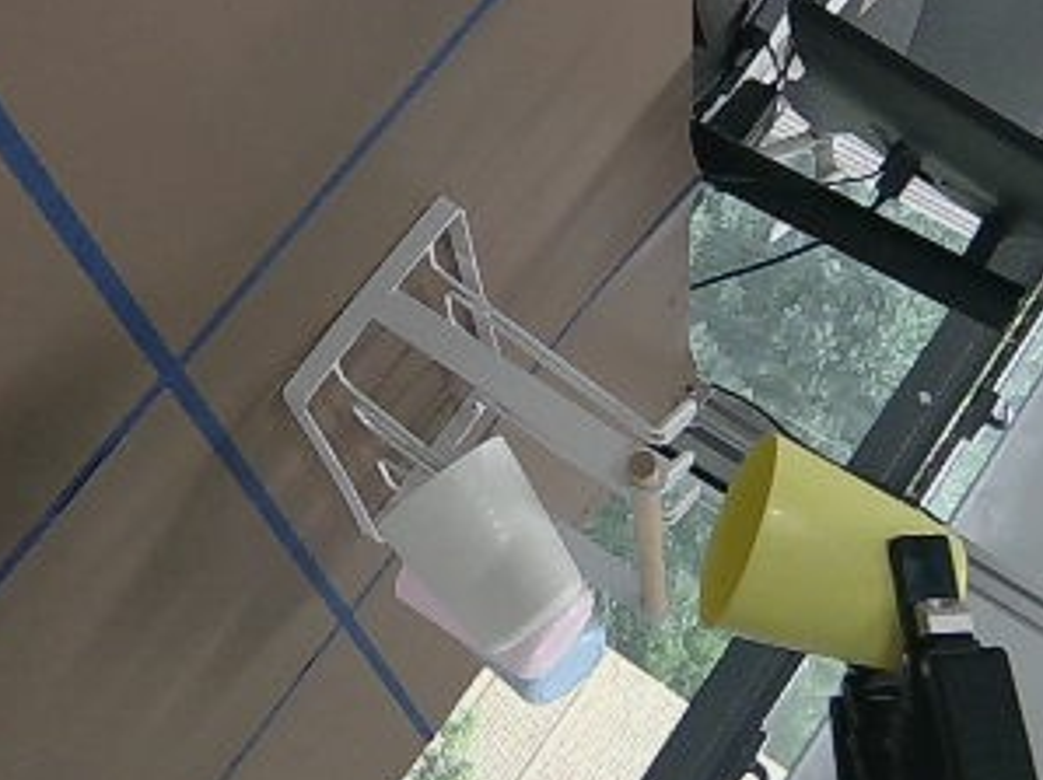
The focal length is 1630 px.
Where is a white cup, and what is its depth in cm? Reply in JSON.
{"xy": [477, 540], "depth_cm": 75.1}
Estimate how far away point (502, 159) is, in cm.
86.6
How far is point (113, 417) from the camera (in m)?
0.666
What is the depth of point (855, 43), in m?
1.030
